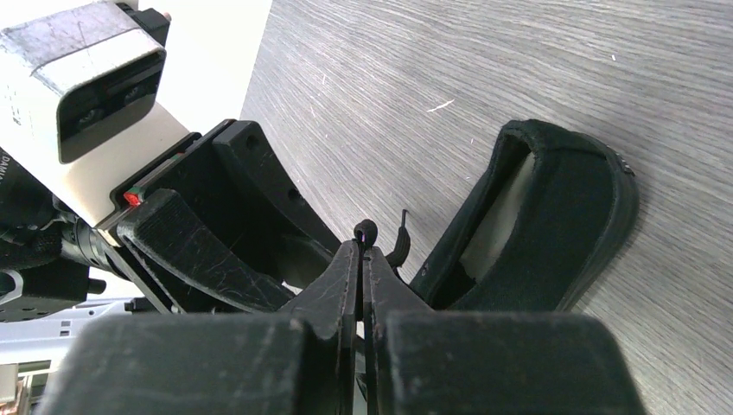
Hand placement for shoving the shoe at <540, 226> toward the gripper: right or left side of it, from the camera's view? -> right
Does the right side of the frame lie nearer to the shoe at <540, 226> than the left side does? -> yes
